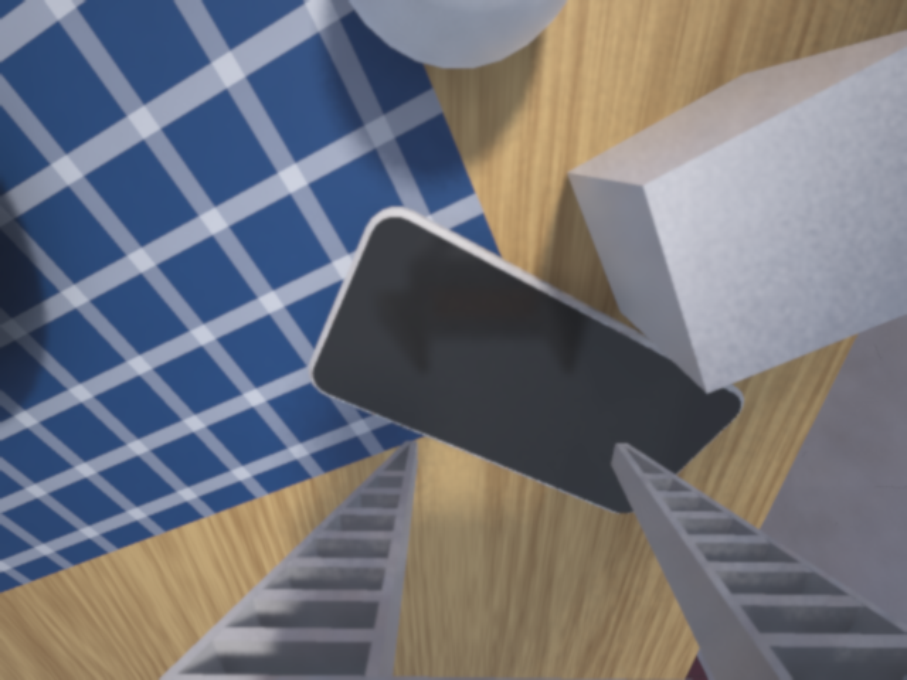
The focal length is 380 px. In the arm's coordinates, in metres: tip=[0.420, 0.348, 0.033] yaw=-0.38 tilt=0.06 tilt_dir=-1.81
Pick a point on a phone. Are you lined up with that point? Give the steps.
Phone: at (505, 364)
Spot straight below the gripper: (504, 401)
Error right in the picture ≈ 0.000 m
Error up in the picture ≈ 0.017 m
Picture right, in the arm's axes = (cos(yaw), sin(yaw)) = (cos(-0.38), sin(-0.38)) = (0.929, -0.371)
Picture up, in the arm's axes = (-sin(yaw), cos(yaw)) = (0.371, 0.929)
Move = error right × picture right + error up × picture up = 0.000 × (0.929, -0.371) + 0.017 × (0.371, 0.929) = (0.006, 0.016) m
Target = tip + move = (0.420, 0.348) + (0.006, 0.016) = (0.426, 0.364) m
Distance to move = √(0.006² + 0.016²) = 0.017 m
Lined up (within 0.02 m)? 0.017 < 0.02, so yes
